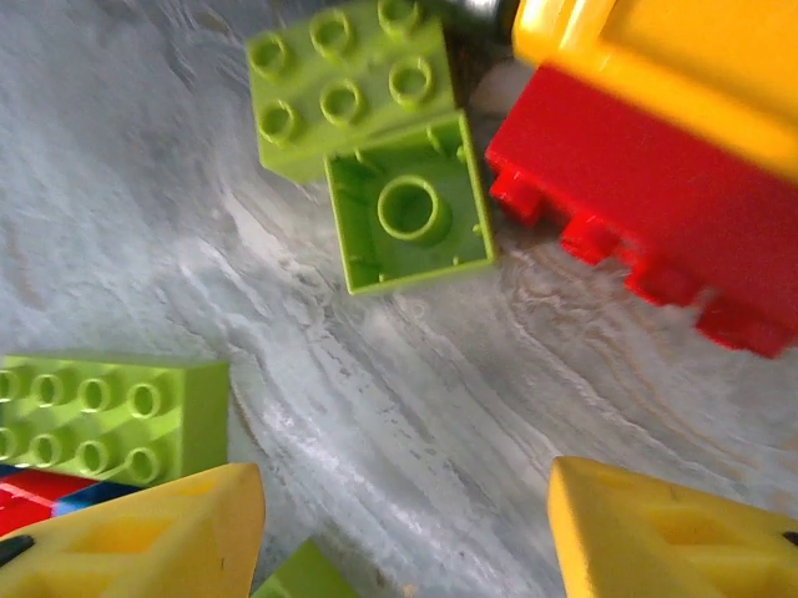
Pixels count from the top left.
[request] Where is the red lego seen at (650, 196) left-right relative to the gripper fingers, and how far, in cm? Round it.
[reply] right by 4 cm
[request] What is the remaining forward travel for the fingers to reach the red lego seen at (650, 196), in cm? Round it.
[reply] 1 cm
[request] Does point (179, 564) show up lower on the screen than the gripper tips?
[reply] yes
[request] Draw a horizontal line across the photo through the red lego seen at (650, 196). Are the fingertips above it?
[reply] no
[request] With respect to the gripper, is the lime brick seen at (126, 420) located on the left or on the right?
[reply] left
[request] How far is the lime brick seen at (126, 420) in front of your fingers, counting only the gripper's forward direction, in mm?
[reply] 31 mm
